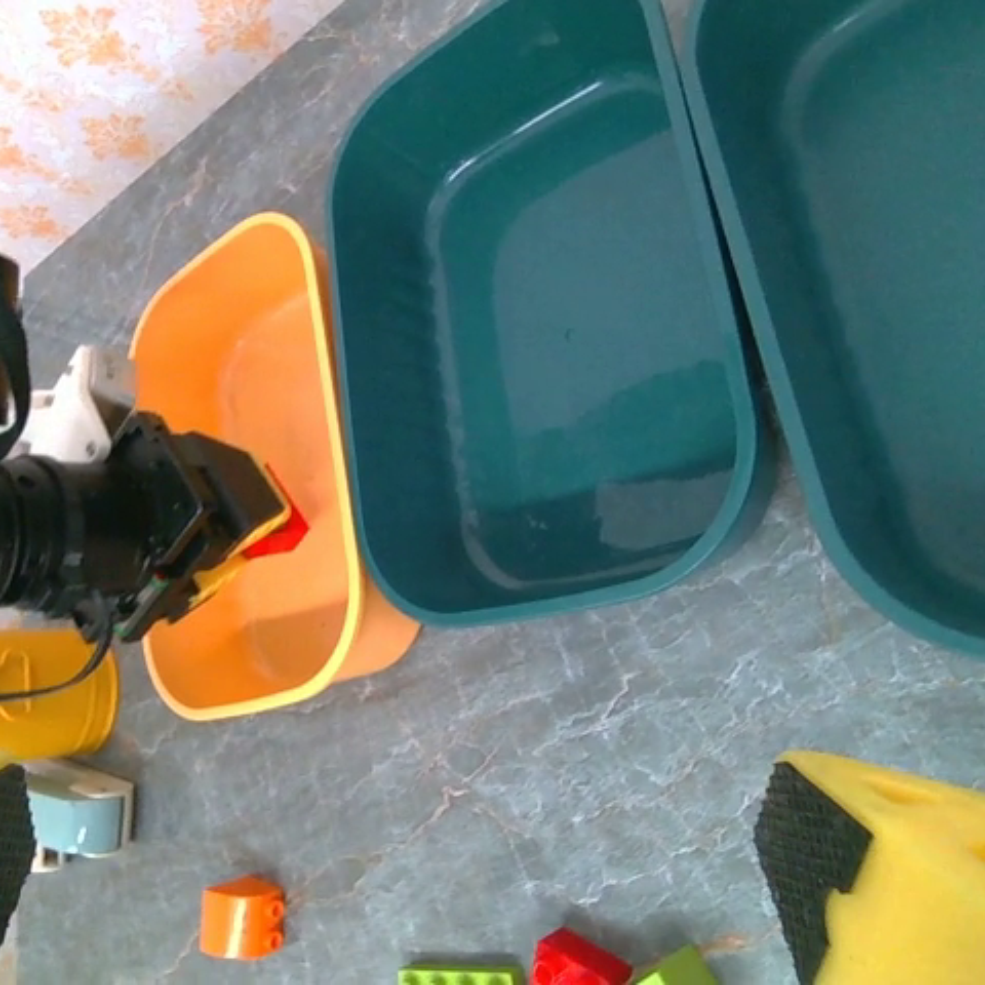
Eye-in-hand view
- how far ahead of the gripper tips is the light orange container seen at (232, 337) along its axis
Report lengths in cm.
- 42 centimeters
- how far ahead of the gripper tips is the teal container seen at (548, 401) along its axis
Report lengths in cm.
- 27 centimeters
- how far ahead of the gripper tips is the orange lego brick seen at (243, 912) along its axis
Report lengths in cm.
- 21 centimeters
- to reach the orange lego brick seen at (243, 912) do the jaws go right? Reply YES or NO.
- NO
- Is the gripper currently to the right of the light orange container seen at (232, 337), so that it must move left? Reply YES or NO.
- YES
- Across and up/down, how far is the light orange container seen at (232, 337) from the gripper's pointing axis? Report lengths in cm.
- Left 10 centimeters / down 6 centimeters
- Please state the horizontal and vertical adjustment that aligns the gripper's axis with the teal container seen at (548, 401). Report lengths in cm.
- Right 7 centimeters / down 5 centimeters
